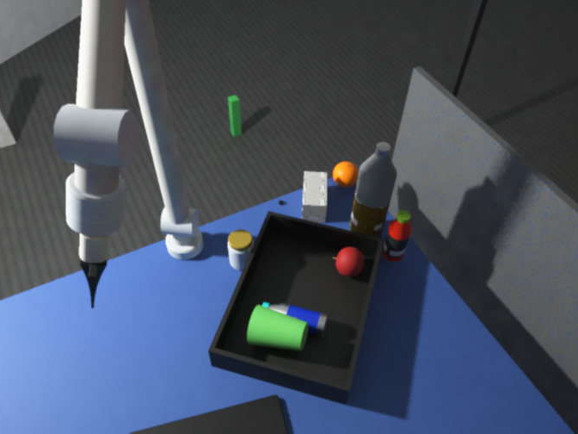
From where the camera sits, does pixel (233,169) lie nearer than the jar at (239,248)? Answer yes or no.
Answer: No
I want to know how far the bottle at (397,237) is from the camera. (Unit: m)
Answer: 1.24 m
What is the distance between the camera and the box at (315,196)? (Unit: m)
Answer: 1.36 m
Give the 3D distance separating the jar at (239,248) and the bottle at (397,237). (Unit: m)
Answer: 0.38 m
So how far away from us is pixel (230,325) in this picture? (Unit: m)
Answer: 1.18 m
